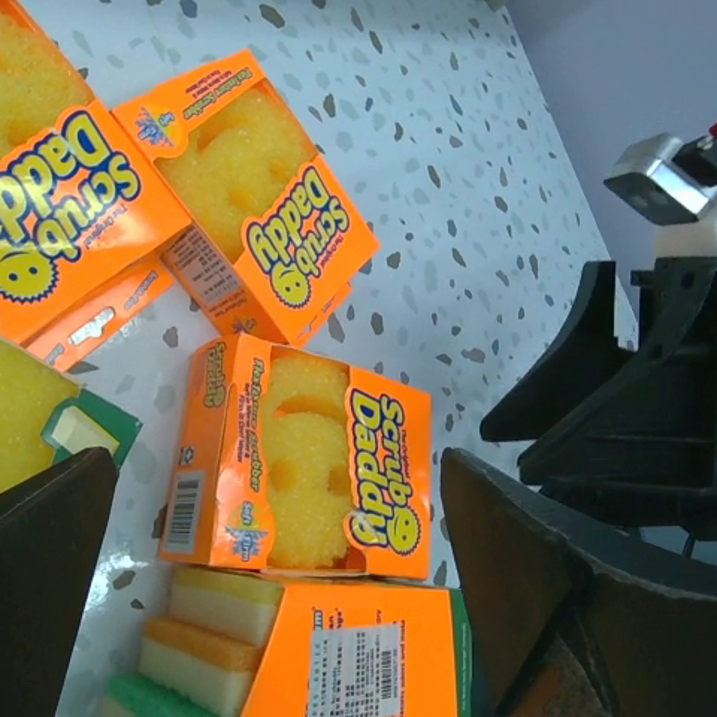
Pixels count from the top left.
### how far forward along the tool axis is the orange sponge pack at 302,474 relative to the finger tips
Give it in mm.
63 mm

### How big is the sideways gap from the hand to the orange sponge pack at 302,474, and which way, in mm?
Right: 7 mm

